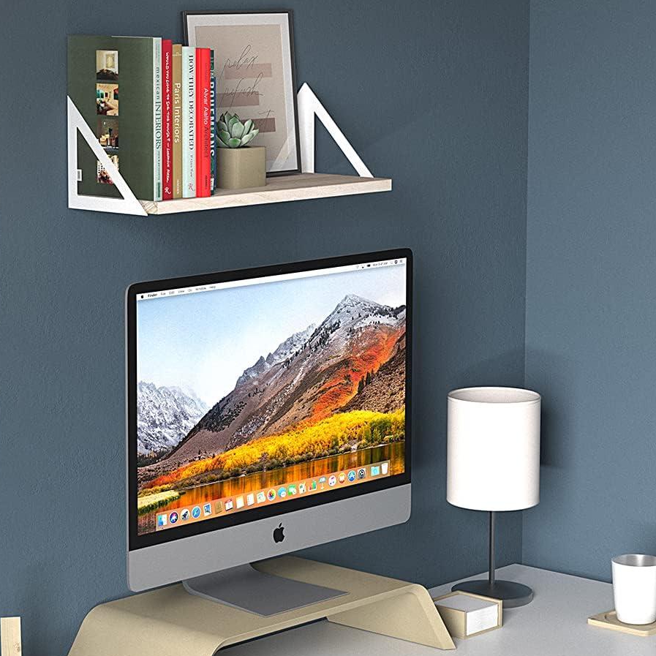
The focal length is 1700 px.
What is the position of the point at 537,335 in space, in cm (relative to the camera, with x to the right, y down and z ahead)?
(42, 1, 340)

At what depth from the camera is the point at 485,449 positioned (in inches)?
119

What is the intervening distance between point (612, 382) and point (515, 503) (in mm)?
368

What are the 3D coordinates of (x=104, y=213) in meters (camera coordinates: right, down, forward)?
(-0.34, -0.17, 2.58)

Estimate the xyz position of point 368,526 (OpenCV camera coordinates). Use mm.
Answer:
(68, 331, 2853)

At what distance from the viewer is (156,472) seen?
8.13 feet

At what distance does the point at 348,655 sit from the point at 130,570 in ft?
1.59

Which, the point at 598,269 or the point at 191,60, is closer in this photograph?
the point at 191,60

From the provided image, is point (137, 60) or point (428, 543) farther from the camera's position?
point (428, 543)

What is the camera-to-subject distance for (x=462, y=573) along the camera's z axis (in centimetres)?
334

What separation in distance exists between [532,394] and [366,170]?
621 mm

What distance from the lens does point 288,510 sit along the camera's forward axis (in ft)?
8.85

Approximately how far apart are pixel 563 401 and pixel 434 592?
468 mm

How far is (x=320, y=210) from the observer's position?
9.65 feet

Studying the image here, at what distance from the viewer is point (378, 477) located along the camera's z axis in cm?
287

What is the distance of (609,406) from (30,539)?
1254 mm

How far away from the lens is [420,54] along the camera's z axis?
3103 millimetres

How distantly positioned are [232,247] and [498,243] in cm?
73

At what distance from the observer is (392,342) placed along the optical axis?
288 cm

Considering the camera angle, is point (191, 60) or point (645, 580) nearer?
point (191, 60)

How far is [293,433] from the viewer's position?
2.71 metres
